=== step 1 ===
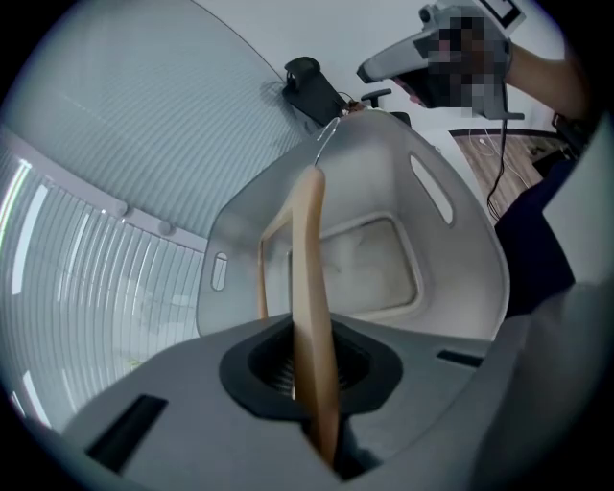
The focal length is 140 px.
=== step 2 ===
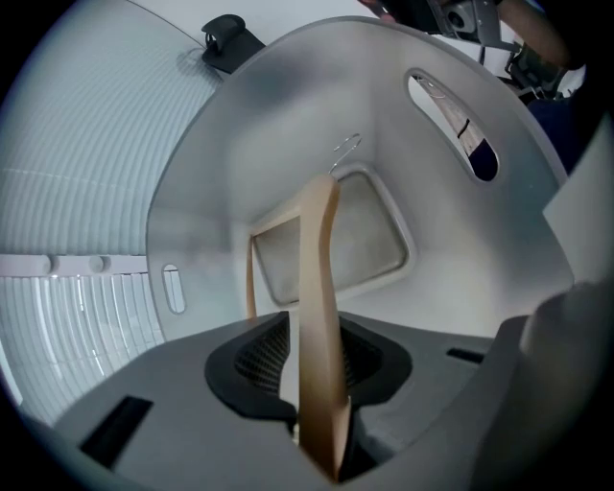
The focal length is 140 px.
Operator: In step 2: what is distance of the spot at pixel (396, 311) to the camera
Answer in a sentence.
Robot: The depth of the spot at pixel (396, 311) is 0.219 m.
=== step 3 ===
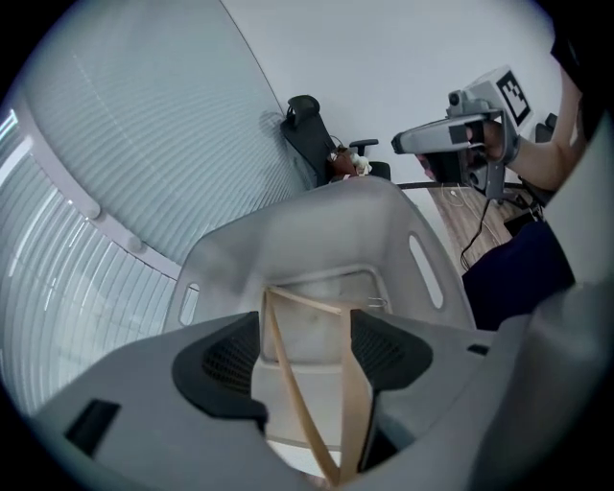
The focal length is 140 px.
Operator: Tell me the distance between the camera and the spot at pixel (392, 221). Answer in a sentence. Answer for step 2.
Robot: Seen from the camera, the spot at pixel (392, 221) lies at a depth of 0.229 m.
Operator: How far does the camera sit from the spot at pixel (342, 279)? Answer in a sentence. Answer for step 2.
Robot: Measured from the camera, the spot at pixel (342, 279) is 0.264 m away.
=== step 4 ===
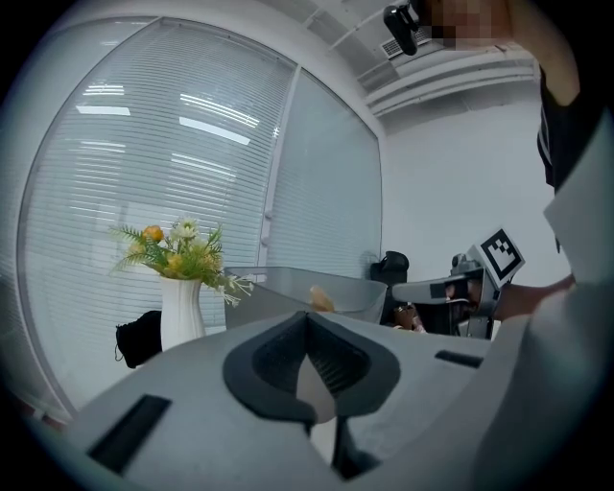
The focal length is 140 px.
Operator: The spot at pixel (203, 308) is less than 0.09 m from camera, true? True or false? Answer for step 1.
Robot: False
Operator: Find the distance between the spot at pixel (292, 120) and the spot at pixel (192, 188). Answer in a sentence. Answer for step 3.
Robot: The direct distance between the spot at pixel (292, 120) and the spot at pixel (192, 188) works out to 0.748 m.
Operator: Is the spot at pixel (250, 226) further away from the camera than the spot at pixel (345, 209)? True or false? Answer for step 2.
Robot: True
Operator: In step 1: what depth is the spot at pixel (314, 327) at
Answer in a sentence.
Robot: Along the camera's viewing axis, the spot at pixel (314, 327) is 0.077 m out.
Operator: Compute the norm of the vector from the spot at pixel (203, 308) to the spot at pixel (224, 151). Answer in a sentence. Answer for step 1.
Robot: The distance from the spot at pixel (203, 308) to the spot at pixel (224, 151) is 0.448 m.
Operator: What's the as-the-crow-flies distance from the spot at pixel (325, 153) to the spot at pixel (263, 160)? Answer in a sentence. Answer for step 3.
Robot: distance from the spot at pixel (325, 153) to the spot at pixel (263, 160) is roughly 0.574 m
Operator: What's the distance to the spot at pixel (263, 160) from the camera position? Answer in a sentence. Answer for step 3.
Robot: Relative to the camera, the spot at pixel (263, 160) sits at a depth of 0.614 m.
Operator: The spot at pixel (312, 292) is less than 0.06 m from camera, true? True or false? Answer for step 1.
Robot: False
